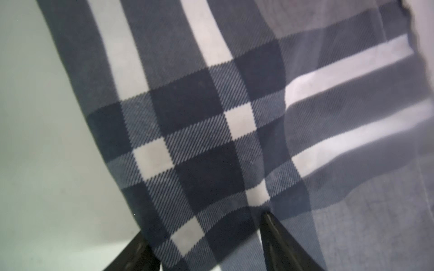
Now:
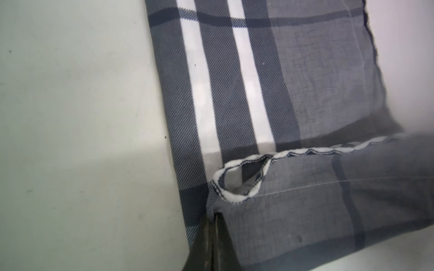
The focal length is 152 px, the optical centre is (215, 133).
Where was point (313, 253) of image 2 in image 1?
out of view
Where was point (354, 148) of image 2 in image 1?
out of view
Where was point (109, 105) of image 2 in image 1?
out of view
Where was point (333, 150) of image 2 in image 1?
out of view
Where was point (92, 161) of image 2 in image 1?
out of view
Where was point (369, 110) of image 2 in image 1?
out of view
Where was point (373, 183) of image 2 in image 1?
out of view
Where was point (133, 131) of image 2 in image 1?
out of view
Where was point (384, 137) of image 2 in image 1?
out of view
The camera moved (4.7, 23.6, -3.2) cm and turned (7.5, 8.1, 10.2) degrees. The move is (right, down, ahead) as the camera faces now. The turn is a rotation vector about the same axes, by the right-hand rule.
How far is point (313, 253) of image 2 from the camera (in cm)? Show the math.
Same point in image 1: out of view, so can't triangulate
Estimated depth ≈ 11.2 cm
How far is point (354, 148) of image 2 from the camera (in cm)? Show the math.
Same point in image 1: out of view, so can't triangulate
Estimated depth ≈ 12.5 cm
